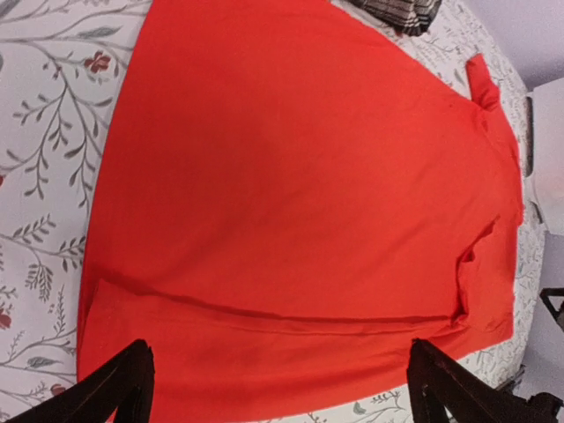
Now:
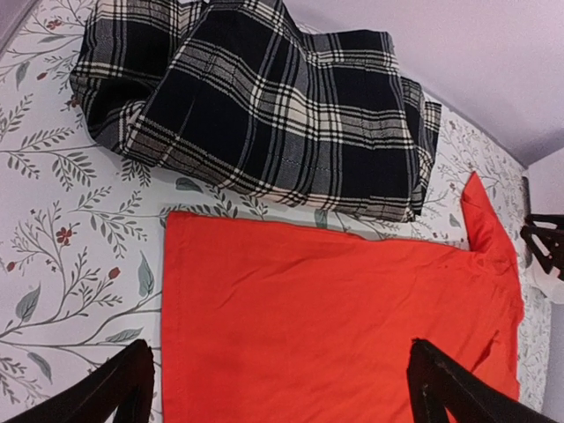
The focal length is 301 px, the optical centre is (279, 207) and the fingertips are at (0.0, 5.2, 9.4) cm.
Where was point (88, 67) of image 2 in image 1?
out of view
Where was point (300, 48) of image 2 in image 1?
out of view
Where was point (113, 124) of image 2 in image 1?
out of view
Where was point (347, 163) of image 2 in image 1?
out of view
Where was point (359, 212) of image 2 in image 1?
[363, 2]
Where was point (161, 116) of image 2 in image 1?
out of view
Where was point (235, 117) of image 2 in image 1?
out of view
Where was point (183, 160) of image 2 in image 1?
out of view
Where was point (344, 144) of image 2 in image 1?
out of view
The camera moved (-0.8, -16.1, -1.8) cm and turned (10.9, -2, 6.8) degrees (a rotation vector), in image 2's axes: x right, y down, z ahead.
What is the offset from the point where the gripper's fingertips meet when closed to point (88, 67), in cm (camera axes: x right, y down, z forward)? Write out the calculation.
Match in image 1: out of view, so can't triangulate
Estimated depth ~ 17.5 cm
Right of the camera ~ -14.1 cm
Down from the camera ~ -10.4 cm
From the fingertips = (right, down, depth) - fingertips = (-14.1, -10.4, 17.5) - (0.0, 5.2, 9.4) = (-14.1, -15.6, 8.1) cm
If I closed now, would that point be between the fingertips? no
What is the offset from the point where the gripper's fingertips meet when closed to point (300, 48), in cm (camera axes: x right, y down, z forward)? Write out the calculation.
Match in image 1: out of view, so can't triangulate
Estimated depth ~ 24.3 cm
Right of the camera ~ 1.8 cm
Down from the camera ~ -14.2 cm
From the fingertips = (right, down, depth) - fingertips = (1.8, -14.2, 24.3) - (0.0, 5.2, 9.4) = (1.8, -19.4, 14.9) cm
If I closed now, would that point be between the fingertips? no
